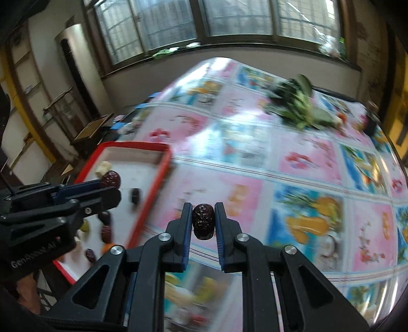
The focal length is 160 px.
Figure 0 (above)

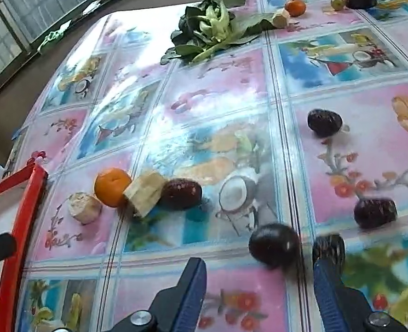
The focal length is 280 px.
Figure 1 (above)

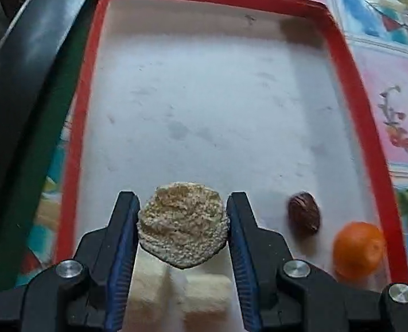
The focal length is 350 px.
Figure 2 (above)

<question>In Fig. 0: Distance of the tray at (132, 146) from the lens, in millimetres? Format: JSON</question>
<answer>{"value_mm": 317}</answer>
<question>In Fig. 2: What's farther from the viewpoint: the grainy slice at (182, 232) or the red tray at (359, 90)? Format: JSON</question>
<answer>{"value": "red tray"}</answer>
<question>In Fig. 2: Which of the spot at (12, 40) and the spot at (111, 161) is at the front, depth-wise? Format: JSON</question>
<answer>{"value": "spot at (111, 161)"}</answer>
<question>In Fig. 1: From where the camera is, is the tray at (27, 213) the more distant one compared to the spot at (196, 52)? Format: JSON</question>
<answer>{"value": false}</answer>
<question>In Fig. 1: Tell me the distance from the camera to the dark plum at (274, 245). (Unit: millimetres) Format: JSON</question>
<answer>{"value_mm": 147}</answer>
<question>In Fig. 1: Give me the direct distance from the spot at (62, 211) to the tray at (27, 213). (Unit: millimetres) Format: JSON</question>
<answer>{"value_mm": 60}</answer>
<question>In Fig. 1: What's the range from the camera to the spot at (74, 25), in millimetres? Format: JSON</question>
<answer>{"value_mm": 1272}</answer>
